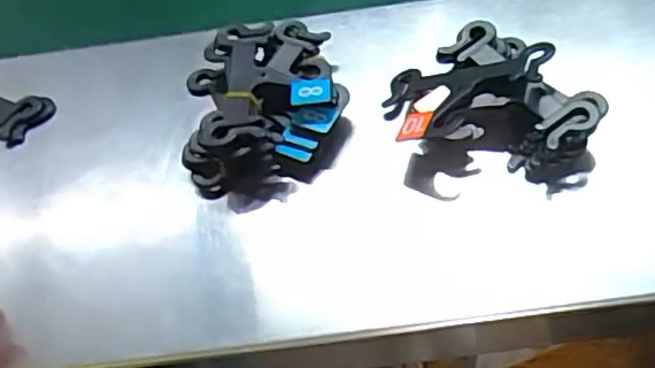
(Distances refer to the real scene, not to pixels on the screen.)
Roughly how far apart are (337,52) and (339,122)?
0.202 feet

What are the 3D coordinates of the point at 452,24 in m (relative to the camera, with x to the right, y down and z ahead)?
(0.083, -0.106, 0.444)

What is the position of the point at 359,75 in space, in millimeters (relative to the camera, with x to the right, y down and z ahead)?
(22, -73, 457)

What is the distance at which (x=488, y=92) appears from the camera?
375mm

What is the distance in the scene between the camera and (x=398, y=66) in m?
0.45

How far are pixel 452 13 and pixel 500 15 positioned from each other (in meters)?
0.03

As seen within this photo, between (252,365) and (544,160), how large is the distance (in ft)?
0.61

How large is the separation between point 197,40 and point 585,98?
26.8 cm

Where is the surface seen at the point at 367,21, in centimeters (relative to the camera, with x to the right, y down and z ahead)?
(2.8, -11.1, 46.1)

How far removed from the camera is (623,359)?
91.6 centimetres

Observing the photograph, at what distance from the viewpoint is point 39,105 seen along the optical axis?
46.8 cm

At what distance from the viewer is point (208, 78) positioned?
45.3 centimetres

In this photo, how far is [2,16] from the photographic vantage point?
1662 millimetres

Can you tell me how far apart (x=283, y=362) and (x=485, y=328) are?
101 mm

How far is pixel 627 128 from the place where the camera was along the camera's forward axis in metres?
0.49

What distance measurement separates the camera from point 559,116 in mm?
362

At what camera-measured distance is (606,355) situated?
0.92 m
